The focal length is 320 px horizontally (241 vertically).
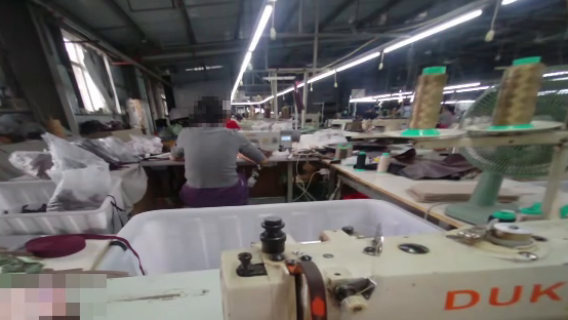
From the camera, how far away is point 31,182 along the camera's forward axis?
1628mm

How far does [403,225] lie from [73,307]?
3.374 ft

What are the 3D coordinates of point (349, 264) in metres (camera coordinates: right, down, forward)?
(0.047, 0.097, 0.211)

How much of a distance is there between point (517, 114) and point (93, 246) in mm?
966

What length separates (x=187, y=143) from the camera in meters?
1.819

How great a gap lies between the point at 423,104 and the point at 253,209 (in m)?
0.782

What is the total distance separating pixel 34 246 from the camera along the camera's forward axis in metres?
0.724

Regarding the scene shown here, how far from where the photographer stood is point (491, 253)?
0.762ft

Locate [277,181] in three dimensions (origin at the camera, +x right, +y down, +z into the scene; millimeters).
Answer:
(-56, 241, 2647)

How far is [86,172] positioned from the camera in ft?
5.035

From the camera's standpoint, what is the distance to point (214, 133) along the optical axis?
5.763 ft

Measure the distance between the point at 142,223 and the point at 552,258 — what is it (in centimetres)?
107.8

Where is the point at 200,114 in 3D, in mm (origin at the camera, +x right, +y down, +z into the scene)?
(-512, -345, 2069)

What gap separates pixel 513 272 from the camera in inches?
8.54

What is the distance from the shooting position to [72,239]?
78.2 centimetres

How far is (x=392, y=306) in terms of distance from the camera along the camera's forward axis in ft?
0.662
